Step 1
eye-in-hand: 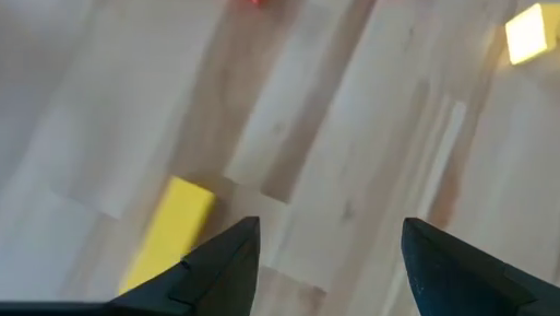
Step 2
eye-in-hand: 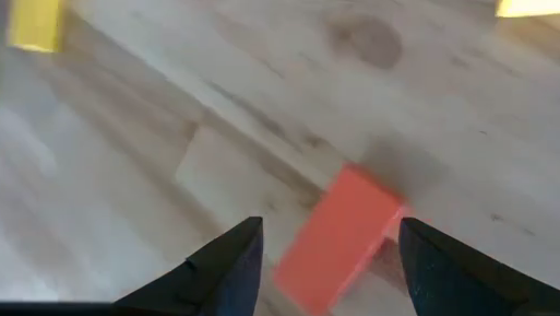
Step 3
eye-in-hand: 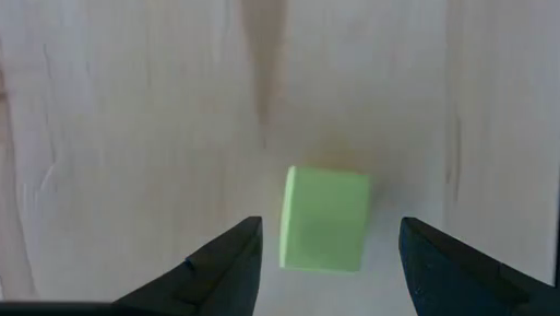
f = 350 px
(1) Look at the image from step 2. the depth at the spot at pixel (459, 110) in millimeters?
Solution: 134
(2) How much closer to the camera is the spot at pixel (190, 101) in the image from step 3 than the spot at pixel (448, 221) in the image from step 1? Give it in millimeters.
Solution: 95
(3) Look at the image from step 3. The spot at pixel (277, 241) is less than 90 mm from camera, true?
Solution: nope
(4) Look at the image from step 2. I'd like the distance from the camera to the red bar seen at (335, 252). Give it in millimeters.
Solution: 140
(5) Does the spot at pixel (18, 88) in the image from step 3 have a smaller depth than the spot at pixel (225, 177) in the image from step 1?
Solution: yep
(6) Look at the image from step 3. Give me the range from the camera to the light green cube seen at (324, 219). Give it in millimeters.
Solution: 124
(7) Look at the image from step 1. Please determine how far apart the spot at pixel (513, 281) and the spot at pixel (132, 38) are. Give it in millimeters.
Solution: 231
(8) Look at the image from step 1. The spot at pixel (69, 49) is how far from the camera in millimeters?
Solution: 221
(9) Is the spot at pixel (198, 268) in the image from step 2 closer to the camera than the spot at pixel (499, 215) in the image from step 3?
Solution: yep
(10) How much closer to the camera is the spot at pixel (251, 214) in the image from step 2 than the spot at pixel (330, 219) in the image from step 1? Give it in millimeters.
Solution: 46
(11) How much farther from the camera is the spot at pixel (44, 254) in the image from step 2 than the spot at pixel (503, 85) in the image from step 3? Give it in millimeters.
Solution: 116
